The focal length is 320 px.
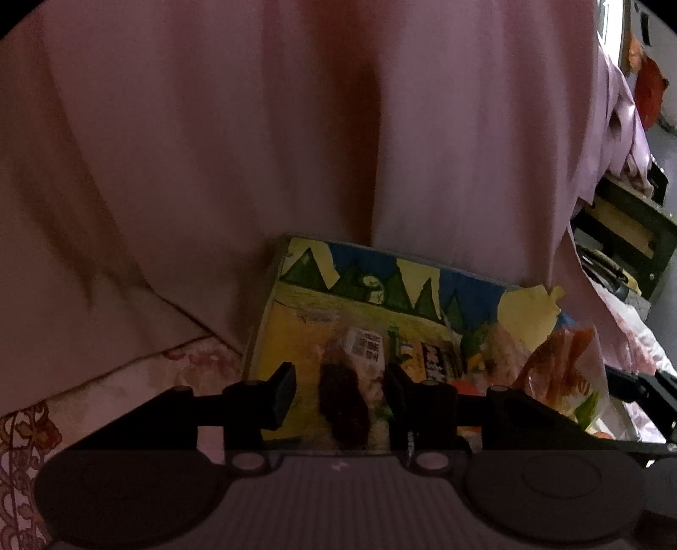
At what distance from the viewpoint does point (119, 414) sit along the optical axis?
143 mm

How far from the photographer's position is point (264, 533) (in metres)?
0.039

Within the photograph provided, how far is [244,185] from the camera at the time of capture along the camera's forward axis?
0.828ft

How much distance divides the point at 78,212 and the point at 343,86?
250 mm

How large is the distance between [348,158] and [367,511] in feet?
0.944

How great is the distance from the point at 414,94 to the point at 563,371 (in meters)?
0.231

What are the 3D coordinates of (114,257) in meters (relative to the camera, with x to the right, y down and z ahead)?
(-0.188, -0.030, 0.208)

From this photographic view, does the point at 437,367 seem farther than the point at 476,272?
No

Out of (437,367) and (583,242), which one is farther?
(583,242)

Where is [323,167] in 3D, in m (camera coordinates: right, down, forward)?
(-0.016, -0.121, 0.285)

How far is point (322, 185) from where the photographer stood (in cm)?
29.7

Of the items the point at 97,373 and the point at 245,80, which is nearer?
the point at 97,373

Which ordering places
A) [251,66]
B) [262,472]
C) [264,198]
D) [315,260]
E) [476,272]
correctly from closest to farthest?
[262,472] < [251,66] < [264,198] < [315,260] < [476,272]

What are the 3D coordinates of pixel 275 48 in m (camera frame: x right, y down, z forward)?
(-0.057, -0.211, 0.205)

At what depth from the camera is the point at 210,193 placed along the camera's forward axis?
22.7cm

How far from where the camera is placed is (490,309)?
1.164 feet

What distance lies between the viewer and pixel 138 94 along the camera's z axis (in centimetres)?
13.8

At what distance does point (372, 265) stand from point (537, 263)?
0.224m

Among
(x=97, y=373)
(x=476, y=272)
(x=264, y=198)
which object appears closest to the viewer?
(x=97, y=373)

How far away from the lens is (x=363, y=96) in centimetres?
24.1

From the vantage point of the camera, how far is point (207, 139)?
0.201 m

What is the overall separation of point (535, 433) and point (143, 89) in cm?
25.4

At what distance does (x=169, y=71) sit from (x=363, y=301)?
26.5cm
